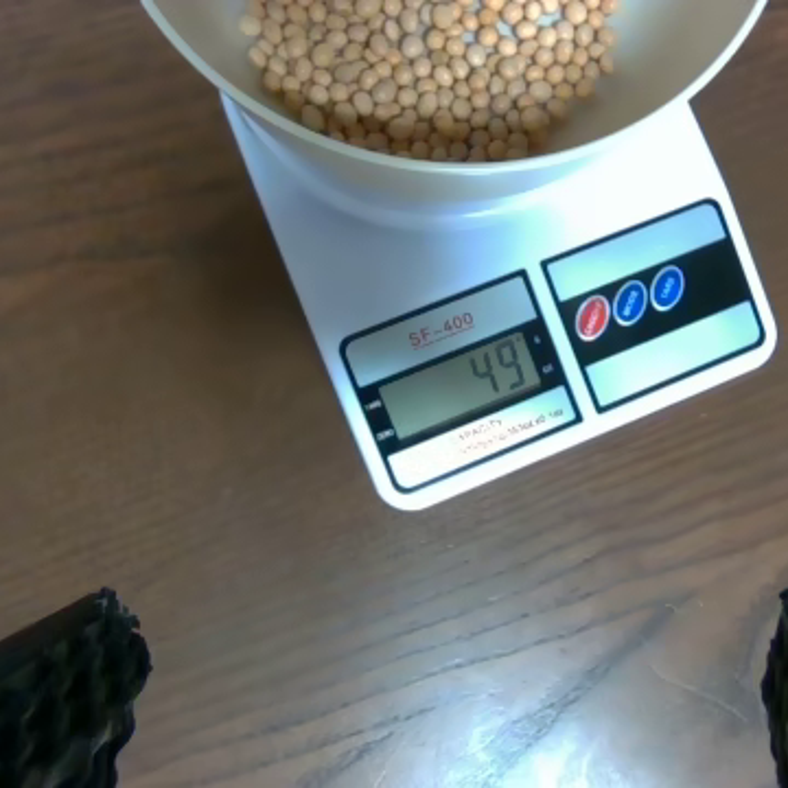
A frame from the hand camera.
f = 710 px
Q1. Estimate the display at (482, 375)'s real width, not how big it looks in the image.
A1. 1.9 cm

